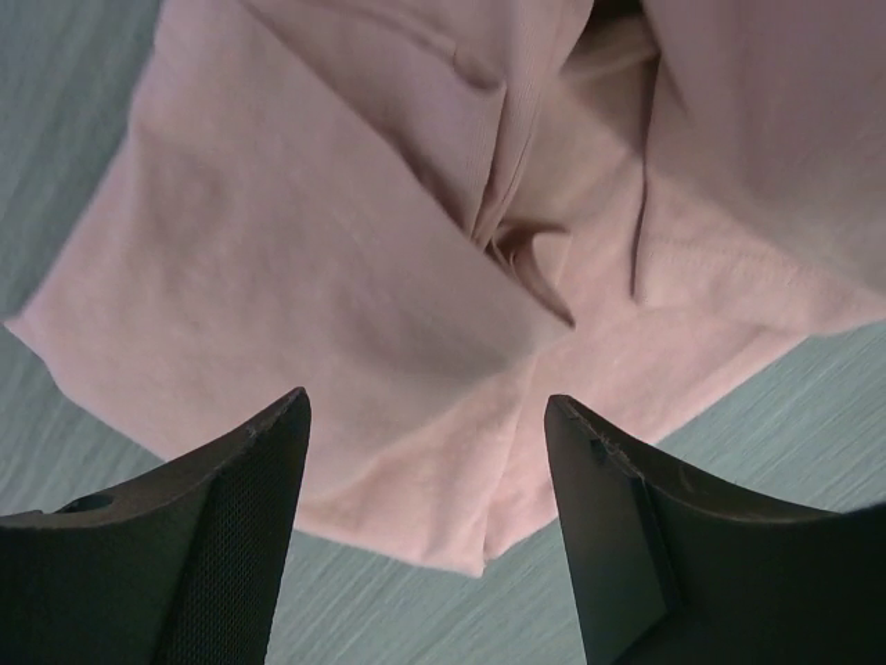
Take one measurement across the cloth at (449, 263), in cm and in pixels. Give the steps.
Real size ≈ 22.1 cm
Edges: (132, 105), (718, 397)
Apparent size = √((718 − 132)² + (397 − 105)²) = 655 px
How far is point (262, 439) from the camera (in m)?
0.11
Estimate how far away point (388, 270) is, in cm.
15.3
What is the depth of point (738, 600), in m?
0.06
